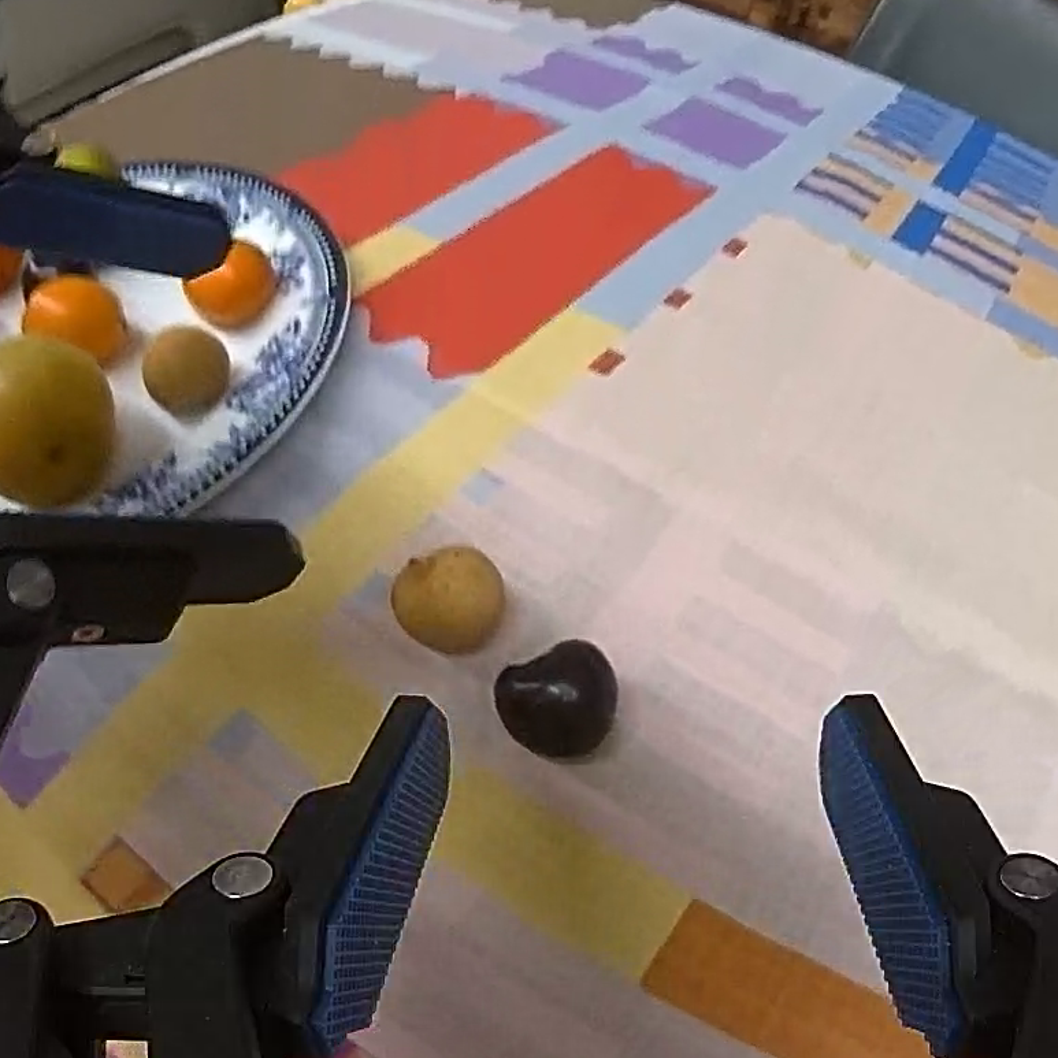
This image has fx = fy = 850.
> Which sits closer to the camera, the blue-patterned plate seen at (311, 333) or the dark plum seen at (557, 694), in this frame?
The dark plum
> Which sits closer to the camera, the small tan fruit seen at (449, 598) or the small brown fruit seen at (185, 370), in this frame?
The small tan fruit
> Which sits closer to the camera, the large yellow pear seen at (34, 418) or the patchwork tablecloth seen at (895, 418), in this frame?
The large yellow pear
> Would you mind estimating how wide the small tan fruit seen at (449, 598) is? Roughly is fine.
3 centimeters
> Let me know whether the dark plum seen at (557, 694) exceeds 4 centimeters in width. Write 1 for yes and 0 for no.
0
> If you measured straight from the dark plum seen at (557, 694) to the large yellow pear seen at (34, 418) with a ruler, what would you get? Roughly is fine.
16 centimeters
